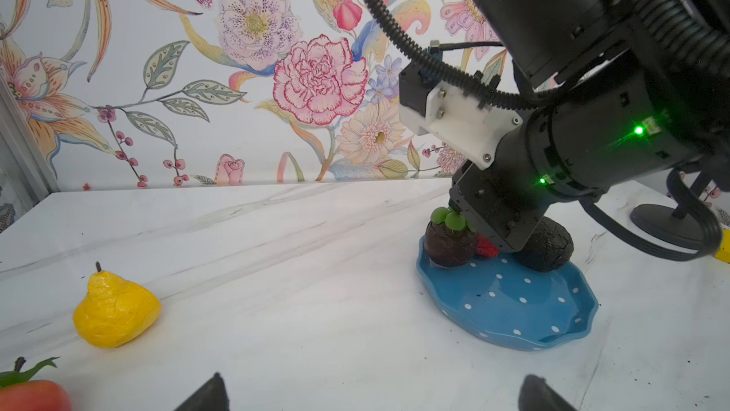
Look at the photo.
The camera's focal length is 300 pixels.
[request] One statement says the yellow fruit at 118,310 is right of the image centre; another says it is left. Which should be accepted, the second or the first?
a. the first
b. the second
[reply] b
[request] If the camera rolled a full turn around its lens axis, which side of the image would the yellow fruit at 118,310 be on, right or left?
a. right
b. left
[reply] b
